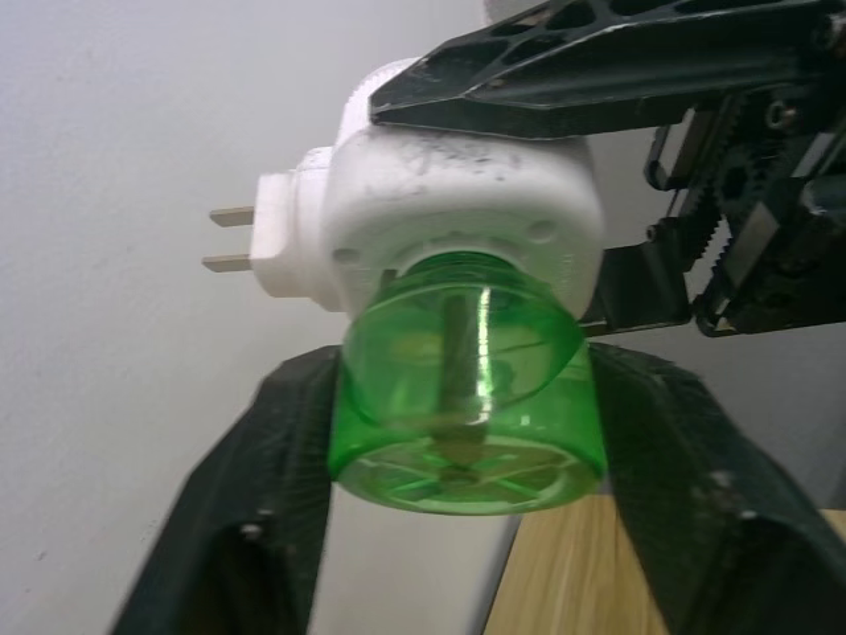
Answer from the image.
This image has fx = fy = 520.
the green bottle at (465, 404)_width (mm)	38
range to the green bottle at (465, 404) (mm)	70
